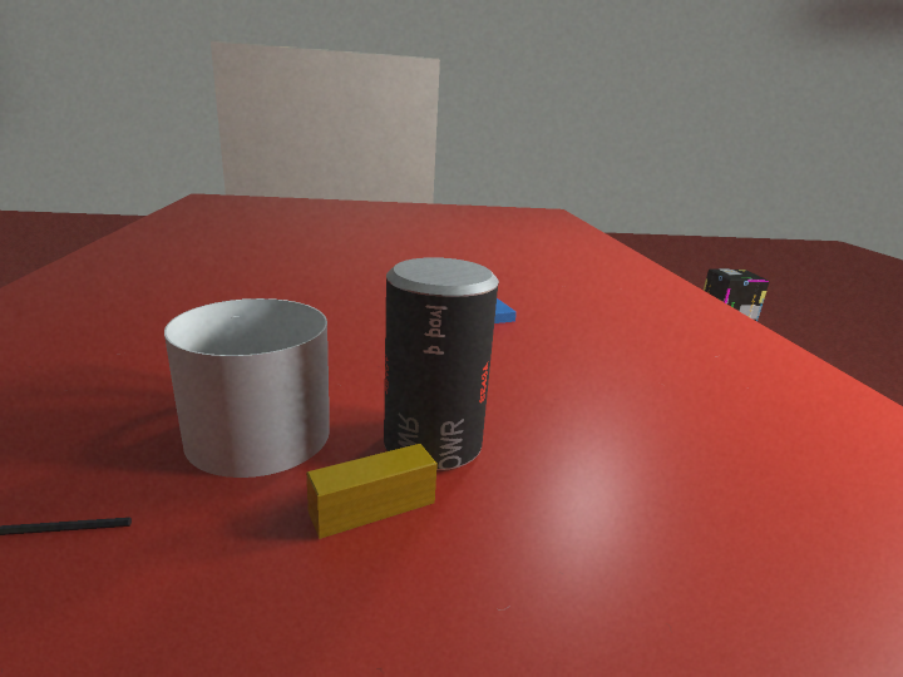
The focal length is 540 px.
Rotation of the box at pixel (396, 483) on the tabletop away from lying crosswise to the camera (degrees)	29°
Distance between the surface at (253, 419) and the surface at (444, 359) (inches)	4.5 in
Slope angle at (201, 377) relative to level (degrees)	90°
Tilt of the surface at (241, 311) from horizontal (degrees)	90°
